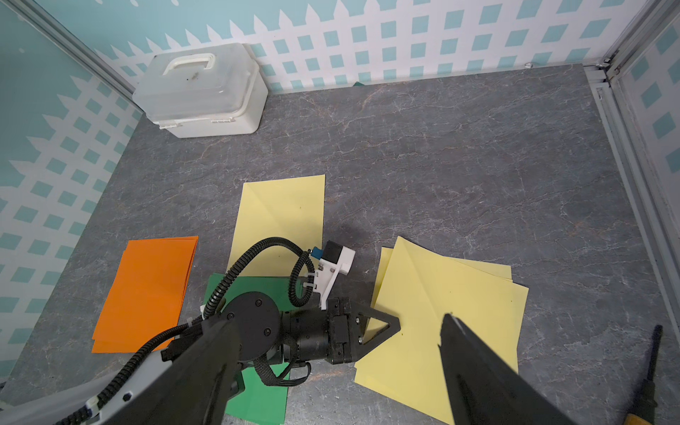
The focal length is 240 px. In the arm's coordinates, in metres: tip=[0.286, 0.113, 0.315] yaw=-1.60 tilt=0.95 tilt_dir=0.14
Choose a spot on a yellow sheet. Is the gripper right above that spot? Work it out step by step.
Yellow sheet: at (282, 205)
Going straight down, the gripper lands at: (382, 338)
Gap right in the image ≈ -0.184 m
Gap up in the image ≈ 0.225 m
Image right, in the arm's axes = (cos(yaw), sin(yaw)) = (cos(-1.60), sin(-1.60)) = (-0.029, -1.000)
Image up, in the arm's axes = (-sin(yaw), cos(yaw)) = (1.000, -0.029)
Move = gap right · image right + gap up · image up = -0.184 · (-0.029, -1.000) + 0.225 · (1.000, -0.029) = (0.230, 0.177) m
New position = tip + move = (0.286, 0.113) + (0.230, 0.177) = (0.516, 0.290) m
Length of the move = √(0.230² + 0.177²) = 0.290 m
Lined up (within 0.02 m)? 0.290 ≥ 0.02, so no
